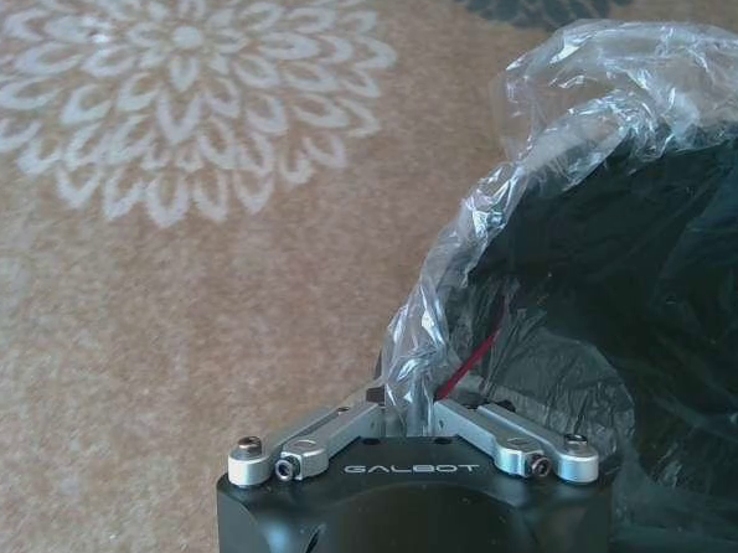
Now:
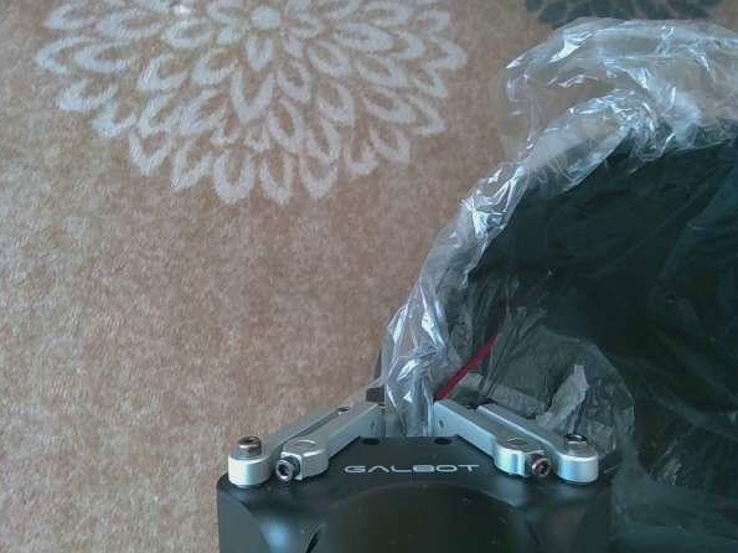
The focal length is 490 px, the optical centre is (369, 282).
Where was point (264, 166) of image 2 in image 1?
[198, 186]
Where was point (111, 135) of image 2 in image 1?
[37, 172]
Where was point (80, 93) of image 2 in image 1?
[2, 133]
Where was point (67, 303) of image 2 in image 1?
[5, 347]
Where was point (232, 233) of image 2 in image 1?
[170, 257]
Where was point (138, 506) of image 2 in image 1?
[94, 547]
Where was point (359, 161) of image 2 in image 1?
[294, 170]
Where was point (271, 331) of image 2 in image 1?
[218, 352]
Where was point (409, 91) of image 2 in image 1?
[340, 94]
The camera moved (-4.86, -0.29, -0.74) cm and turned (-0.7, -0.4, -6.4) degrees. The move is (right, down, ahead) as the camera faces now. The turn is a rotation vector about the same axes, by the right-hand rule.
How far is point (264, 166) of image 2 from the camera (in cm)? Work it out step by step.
Match in image 1: (198, 186)
Lens distortion: small
With the camera's turn undone = (198, 186) rotated by (0.7, 0.4, 6.4) degrees = (213, 162)
Disparity in x = 213 - 264 = -51 px
Pixels from centre = 213 - 369 = -156 px
Depth = (focal length × move right - pixels from centre × move ahead) / disparity = (490 × (-4.86) - (-156) × (-0.74)) / (-51) = (-2381.4 - 115.44) / (-51) = -2496.84 / (-51) = 49.0 cm
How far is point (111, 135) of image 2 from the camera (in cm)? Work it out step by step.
Match in image 1: (37, 172)
Lens distortion: small
With the camera's turn undone = (37, 172) rotated by (0.7, 0.4, 6.4) degrees = (55, 130)
Disparity in x = 55 - 111 = -56 px
Pixels from centre = 55 - 369 = -314 px
Depth = (focal length × move right - pixels from centre × move ahead) / disparity = (490 × (-4.86) - (-314) × (-0.74)) / (-56) = (-2381.4 - 232.36) / (-56) = -2613.76 / (-56) = 46.7 cm
